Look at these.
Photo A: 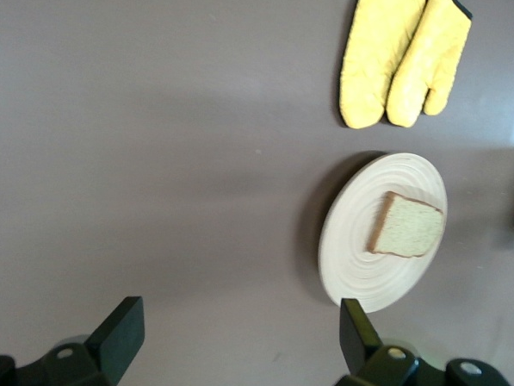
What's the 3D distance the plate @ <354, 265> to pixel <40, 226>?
19.0 inches.

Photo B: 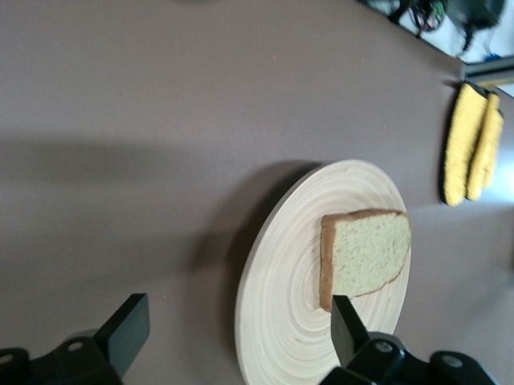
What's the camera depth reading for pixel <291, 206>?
12.0 inches.

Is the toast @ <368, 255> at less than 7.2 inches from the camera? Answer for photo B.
No.

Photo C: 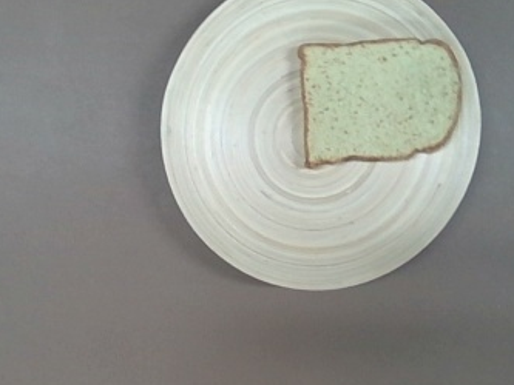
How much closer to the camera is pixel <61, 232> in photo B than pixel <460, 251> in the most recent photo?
16.9 inches.

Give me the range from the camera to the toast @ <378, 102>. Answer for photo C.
23.4 inches.

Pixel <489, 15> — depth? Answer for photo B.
20.5 inches.

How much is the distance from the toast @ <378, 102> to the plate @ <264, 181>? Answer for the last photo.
5.2 inches.

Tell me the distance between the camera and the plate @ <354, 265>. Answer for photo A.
23.5 inches.

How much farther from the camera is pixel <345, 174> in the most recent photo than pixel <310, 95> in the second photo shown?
10.3 inches.

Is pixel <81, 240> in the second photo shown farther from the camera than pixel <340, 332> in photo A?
Yes.

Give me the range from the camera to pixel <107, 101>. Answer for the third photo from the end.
14.7 inches.

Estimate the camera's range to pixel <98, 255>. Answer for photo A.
16.2 inches.

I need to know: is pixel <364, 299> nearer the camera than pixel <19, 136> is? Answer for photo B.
No.

